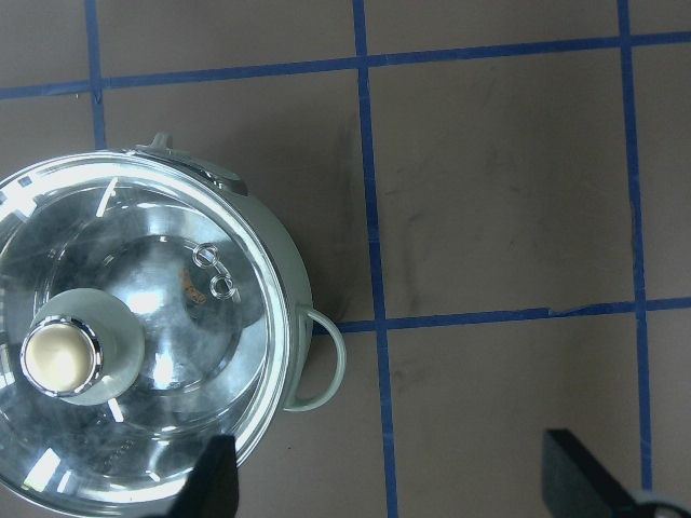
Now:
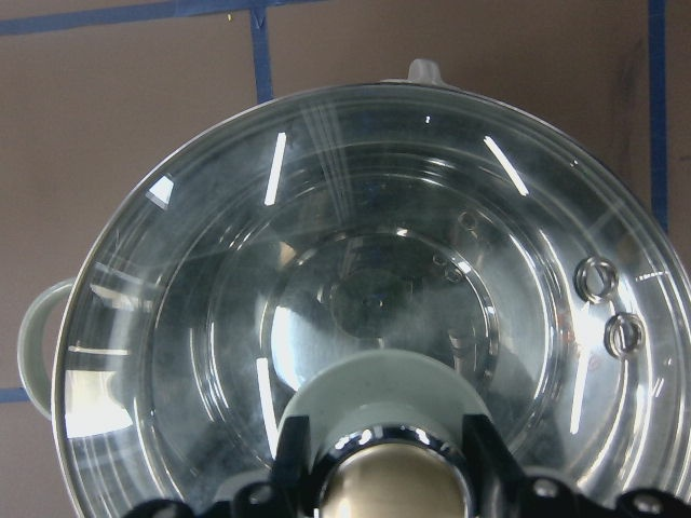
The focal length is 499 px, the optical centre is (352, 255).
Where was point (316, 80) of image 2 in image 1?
[136, 138]
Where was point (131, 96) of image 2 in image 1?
[9, 148]
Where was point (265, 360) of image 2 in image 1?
hidden
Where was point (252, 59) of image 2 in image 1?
[92, 124]
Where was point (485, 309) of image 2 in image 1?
[229, 292]
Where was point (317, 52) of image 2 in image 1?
[136, 119]
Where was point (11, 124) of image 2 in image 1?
out of view
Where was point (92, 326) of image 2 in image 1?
out of view
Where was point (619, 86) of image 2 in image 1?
[341, 144]
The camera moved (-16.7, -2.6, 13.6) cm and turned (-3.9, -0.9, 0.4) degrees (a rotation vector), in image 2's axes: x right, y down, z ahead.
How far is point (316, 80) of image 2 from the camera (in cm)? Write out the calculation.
Same point in image 1: (136, 138)
Lens distortion: small
Corrected for the turn = (136, 138) rotated by (3.9, 0.9, -0.4) degrees = (140, 104)
Disparity in x = 140 - 316 = -176 px
Pixels from centre = 140 - 352 = -212 px
Depth = (focal length * move right - pixels from centre * move ahead) / disparity = (499 * (-16.7) - (-212) * 13.6) / (-176) = (-8333.3 - (-2883.2)) / (-176) = -5450.1 / (-176) = 31.0 cm
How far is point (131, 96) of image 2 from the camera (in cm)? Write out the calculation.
Same point in image 1: (9, 148)
Lens distortion: small
Corrected for the turn = (9, 148) rotated by (3.9, 0.9, -0.4) degrees = (14, 116)
Disparity in x = 14 - 131 = -117 px
Pixels from centre = 14 - 352 = -338 px
Depth = (focal length * move right - pixels from centre * move ahead) / disparity = (499 * (-16.7) - (-338) * 13.6) / (-117) = (-8333.3 - (-4596.8)) / (-117) = -3736.5 / (-117) = 31.9 cm
